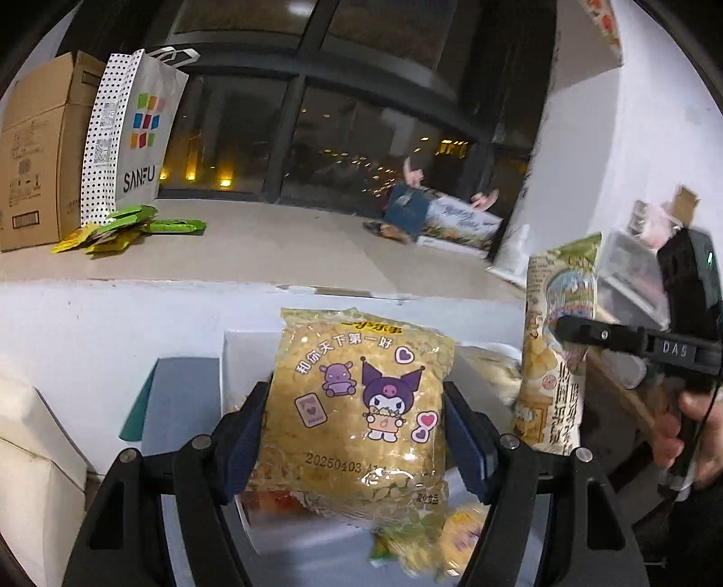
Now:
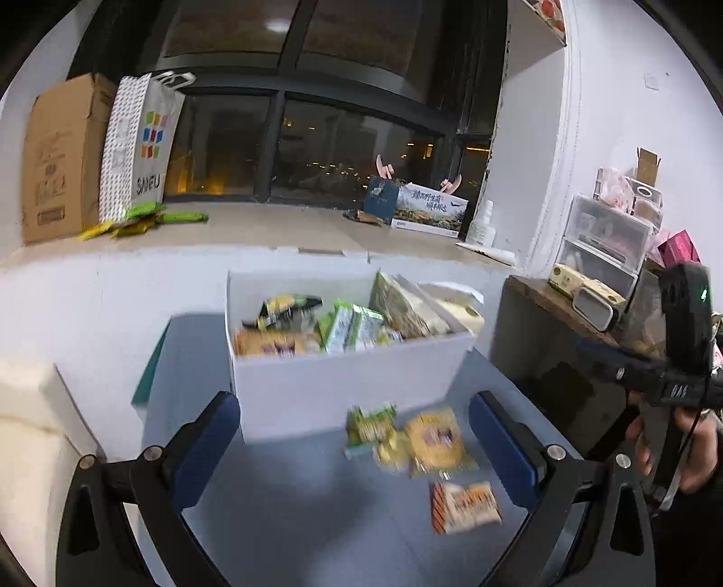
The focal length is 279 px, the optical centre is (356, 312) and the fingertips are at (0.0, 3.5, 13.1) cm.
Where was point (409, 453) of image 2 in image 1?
[439, 562]
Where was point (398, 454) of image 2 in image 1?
[426, 561]
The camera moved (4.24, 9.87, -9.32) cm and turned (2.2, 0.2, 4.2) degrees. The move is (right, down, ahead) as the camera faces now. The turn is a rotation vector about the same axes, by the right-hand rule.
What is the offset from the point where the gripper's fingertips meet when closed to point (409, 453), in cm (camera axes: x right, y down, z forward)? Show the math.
Same point in image 1: (439, 562)
Lens distortion: too large to triangulate
Depth by eye ≈ 28.0 cm
Right of the camera ≈ 6.0 cm
Down from the camera ≈ 15.8 cm
Offset = (right, down, depth) - fingertips = (6.0, 15.8, 28.0) - (0.0, 3.5, 13.1) = (6.0, 12.3, 14.9) cm
Would the fingertips close on that exact spot? no
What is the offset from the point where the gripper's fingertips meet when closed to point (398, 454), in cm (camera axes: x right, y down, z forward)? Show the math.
Same point in image 1: (426, 561)
Lens distortion: too large to triangulate
Depth by eye ≈ 27.7 cm
Right of the camera ≈ 4.6 cm
Down from the camera ≈ 15.7 cm
Offset = (right, down, depth) - fingertips = (4.6, 15.7, 27.7) - (0.0, 3.5, 13.1) = (4.6, 12.2, 14.6) cm
Would the fingertips close on that exact spot? no
